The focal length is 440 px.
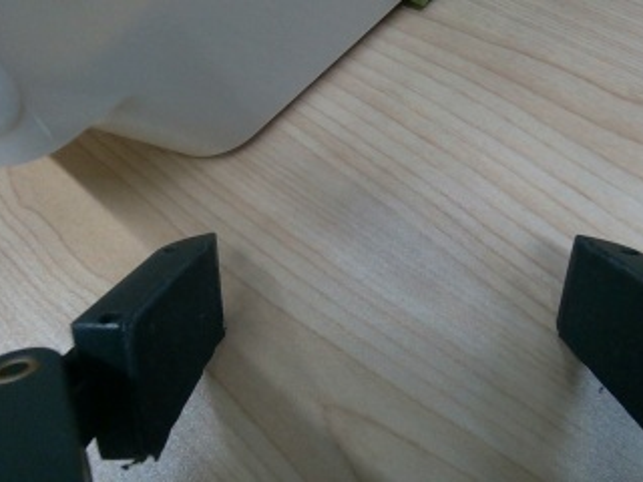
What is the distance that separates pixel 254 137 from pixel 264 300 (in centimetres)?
5.1

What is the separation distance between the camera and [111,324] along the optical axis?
6.0cm

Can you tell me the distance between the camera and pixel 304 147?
12.6cm

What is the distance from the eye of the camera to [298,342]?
100 mm

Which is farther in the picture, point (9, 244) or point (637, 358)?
point (9, 244)

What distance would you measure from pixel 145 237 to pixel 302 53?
0.065 metres

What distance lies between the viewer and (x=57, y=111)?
7.5cm

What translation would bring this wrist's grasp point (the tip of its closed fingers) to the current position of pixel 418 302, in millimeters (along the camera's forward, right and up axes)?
(-9, 8, -8)

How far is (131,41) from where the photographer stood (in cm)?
7.8

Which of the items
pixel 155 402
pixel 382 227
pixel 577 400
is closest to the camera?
pixel 155 402

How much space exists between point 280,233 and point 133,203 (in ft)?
0.136

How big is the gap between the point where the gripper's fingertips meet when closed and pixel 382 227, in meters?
0.010

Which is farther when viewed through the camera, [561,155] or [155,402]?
[561,155]

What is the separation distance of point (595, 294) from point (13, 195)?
144mm

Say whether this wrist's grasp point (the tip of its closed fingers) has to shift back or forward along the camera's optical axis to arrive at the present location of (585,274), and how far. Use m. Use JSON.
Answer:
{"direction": "back", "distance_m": 0.033}

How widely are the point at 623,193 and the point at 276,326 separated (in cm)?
9.8

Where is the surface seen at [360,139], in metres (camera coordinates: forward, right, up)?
(0.126, 0.011, 0.029)

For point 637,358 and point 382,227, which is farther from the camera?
point 382,227

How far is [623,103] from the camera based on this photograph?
0.128 metres

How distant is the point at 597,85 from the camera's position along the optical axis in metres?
0.132

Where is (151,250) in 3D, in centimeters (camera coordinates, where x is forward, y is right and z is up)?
(11.3, -4.3, -0.2)

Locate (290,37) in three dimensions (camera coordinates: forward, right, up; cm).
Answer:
(11.1, -0.8, 5.2)

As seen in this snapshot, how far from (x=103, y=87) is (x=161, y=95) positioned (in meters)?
0.013

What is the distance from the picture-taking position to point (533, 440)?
87 mm

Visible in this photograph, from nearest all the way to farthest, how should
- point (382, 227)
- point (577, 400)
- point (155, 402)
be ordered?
point (155, 402), point (577, 400), point (382, 227)

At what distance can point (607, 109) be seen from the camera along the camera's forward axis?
12.7cm

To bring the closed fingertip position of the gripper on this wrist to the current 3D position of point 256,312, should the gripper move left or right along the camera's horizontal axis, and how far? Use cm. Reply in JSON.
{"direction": "left", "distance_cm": 3.1}
